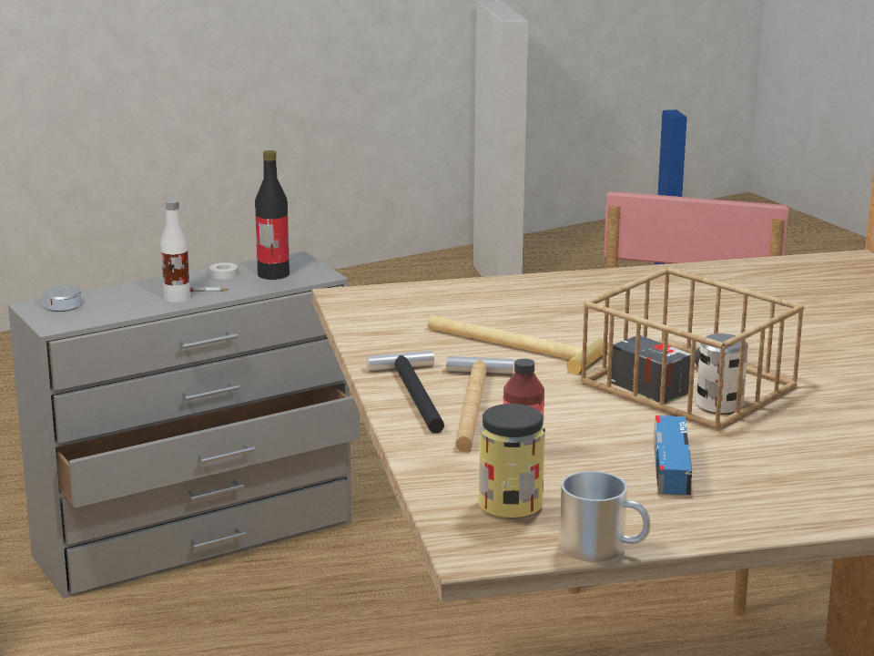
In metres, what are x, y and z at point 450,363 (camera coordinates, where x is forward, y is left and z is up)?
(2.799, -0.022, -0.059)

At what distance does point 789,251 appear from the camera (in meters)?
6.221

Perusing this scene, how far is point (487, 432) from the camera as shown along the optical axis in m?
2.307

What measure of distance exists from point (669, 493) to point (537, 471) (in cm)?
21.4

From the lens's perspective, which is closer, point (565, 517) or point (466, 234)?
point (565, 517)

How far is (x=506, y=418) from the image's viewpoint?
7.581 feet

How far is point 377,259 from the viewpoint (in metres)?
6.098

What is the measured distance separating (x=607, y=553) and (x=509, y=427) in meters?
0.213

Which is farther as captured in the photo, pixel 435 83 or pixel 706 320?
pixel 435 83

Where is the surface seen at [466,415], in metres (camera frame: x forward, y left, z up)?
(2.595, -0.045, -0.133)

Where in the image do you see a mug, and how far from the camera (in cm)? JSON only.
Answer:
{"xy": [596, 517], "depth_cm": 220.3}

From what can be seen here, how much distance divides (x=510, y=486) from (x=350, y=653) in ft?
4.931

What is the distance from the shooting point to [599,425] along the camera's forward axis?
2.621m

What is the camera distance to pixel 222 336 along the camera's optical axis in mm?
3855

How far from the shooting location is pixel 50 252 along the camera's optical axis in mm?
5450

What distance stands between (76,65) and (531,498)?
3.387m

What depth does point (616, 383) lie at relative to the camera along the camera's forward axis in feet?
9.067

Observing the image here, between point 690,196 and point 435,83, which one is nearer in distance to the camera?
point 435,83
